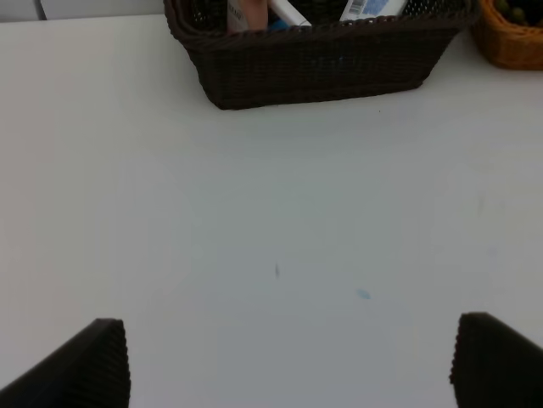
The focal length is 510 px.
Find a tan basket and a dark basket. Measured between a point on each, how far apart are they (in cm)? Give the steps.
Tan basket: pixel (512, 46), depth ≈ 53.5 cm
Dark basket: pixel (333, 59), depth ≈ 46.7 cm
Difference across the image ≈ 19.4 cm
Depth difference = 53.5 − 46.7 = 6.8 cm
Total distance = √(difference across the image² + depth difference²) = √(19.4² + 6.8²) = 20.6 cm
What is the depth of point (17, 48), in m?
0.584
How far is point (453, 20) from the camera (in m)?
0.448
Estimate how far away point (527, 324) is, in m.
0.405
